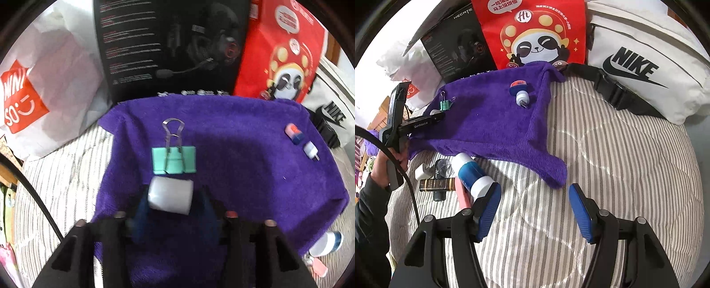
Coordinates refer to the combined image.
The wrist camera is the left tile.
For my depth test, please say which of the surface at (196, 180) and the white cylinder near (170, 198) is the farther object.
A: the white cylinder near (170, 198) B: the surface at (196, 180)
B
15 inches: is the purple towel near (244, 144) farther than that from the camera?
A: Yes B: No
B
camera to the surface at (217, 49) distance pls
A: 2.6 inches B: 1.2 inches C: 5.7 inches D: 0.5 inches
C
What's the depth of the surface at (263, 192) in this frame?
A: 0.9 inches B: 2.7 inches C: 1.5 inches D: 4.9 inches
D
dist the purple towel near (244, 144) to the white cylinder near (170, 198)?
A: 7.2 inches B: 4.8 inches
B
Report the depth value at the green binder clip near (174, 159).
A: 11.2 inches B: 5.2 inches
B
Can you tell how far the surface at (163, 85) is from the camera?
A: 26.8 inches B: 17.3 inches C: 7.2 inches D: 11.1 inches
C
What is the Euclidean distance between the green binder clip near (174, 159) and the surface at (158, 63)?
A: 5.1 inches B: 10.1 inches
A
